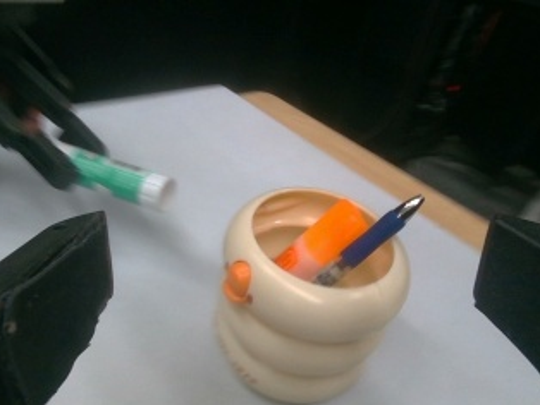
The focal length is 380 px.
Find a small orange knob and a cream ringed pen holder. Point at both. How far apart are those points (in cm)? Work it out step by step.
Small orange knob: pixel (234, 287), depth ~ 18.1 cm
Cream ringed pen holder: pixel (298, 328), depth ~ 17.2 cm
Offset across the image ~ 3.4 cm
Depth offset = 18.1 - 17.2 = 0.9 cm
Distance = sqrt(offset across the image**2 + depth offset**2) = sqrt(3.4**2 + 0.9**2) = 3.5 cm
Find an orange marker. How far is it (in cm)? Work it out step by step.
Pixel: (317, 247)
Edges: (310, 228), (335, 256)
Span in the image = sqrt((335 - 310)**2 + (256 - 228)**2) = 38 px
True span ~ 2.2 cm
Depth = focal length * true span / span in the image = 380 * 2.2 / 38 = 22.0 cm
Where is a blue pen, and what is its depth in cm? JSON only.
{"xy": [392, 222], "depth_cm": 19.8}
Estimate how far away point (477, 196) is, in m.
1.67
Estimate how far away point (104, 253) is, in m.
0.08
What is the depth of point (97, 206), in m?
0.34
